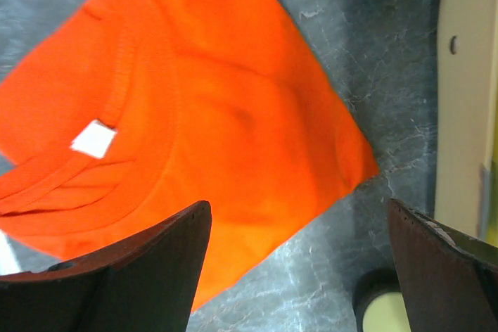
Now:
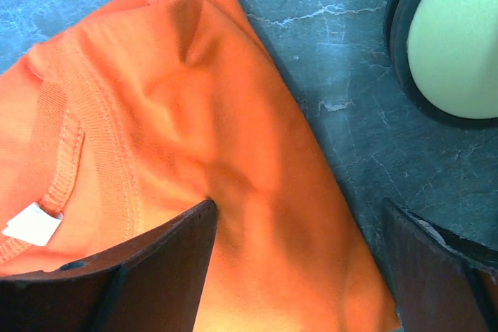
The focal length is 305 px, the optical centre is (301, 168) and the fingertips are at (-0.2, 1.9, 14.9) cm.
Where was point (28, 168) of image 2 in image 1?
[89, 91]
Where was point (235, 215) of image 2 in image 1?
[248, 101]
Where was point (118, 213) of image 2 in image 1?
[163, 116]
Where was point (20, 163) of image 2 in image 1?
[82, 89]
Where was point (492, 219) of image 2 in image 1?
[427, 79]
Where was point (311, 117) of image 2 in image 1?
[297, 24]
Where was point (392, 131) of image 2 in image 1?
[351, 26]
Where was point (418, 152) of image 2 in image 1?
[370, 38]
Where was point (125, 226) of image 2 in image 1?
[169, 126]
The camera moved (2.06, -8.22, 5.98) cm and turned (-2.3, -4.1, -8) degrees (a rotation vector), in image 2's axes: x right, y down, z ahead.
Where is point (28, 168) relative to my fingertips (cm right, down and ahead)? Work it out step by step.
Match in image 1: (89, 91)
Lens distortion: small
Corrected for the turn = (89, 91) rotated by (2.3, 4.1, 8) degrees = (130, 55)
Disparity in y = 55 − 168 = -113 px
Pixels from centre = 55 − 168 = -113 px
Depth = (focal length × move down − pixels from centre × move ahead) / disparity = (305 × (-8.22) − (-113) × 5.98) / (-113) = (-2507.1 − (-675.74)) / (-113) = -1831.36 / (-113) = 16.2 cm
Right of the camera ≈ -14.7 cm
Down from the camera ≈ 0.0 cm
From the fingertips = (right, down, depth) − fingertips = (-14.7, 0.0, 16.2) − (-0.2, 1.9, 14.9) = (-14.5, -1.9, 1.3) cm
If I closed now, would that point be between the fingertips? no
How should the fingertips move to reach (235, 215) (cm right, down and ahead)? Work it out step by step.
Match in image 1: (248, 101)
Lens distortion: small
Corrected for the turn = (248, 101) rotated by (2.3, 4.1, 8) degrees = (280, 83)
Disparity in y = 83 − 215 = -132 px
Pixels from centre = 83 − 168 = -85 px
Depth = (focal length × move down − pixels from centre × move ahead) / disparity = (305 × (-8.22) − (-85) × 5.98) / (-132) = (-2507.1 − (-508.3)) / (-132) = -1998.8 / (-132) = 15.1 cm
Right of the camera = (x − centre x) × depth / focal length = (235 − 301) × 15.1 / 305 = -3.3 cm
Down from the camera = (y − centre y) × depth / focal length = (215 − 168) × 15.1 / 305 = 2.3 cm
From the fingertips = (right, down, depth) − fingertips = (-3.3, 2.3, 15.1) − (-0.2, 1.9, 14.9) = (-3.1, 0.4, 0.2) cm
If I closed now, would that point be between the fingertips? maybe
